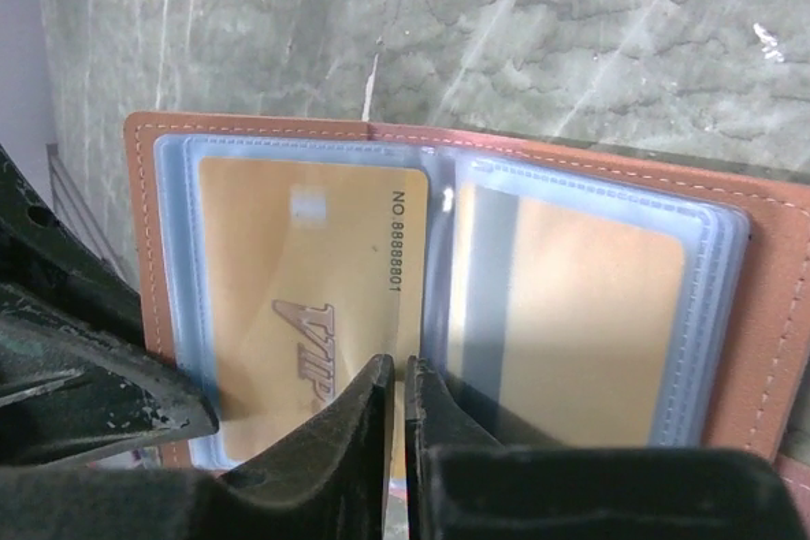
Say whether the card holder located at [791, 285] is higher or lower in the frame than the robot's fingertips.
Higher.
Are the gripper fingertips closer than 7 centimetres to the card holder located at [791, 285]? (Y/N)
N.
